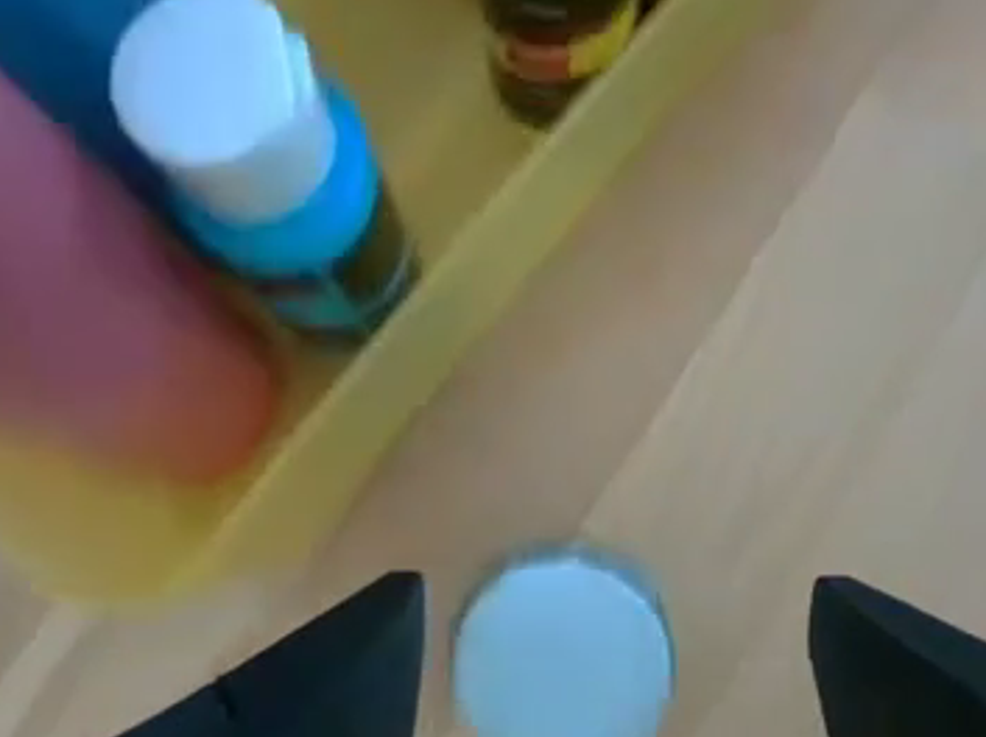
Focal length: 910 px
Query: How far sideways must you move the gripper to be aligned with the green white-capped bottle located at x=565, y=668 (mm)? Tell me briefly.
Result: Close to 6 mm left.
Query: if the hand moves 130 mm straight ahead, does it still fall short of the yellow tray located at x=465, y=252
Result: no
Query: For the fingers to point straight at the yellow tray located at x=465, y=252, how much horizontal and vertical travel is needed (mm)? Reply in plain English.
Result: 22 mm left and 35 mm up in the gripper's own frame.
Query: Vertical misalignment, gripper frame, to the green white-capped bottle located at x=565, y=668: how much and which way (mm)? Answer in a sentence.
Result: The green white-capped bottle located at x=565, y=668 is 6 mm down.
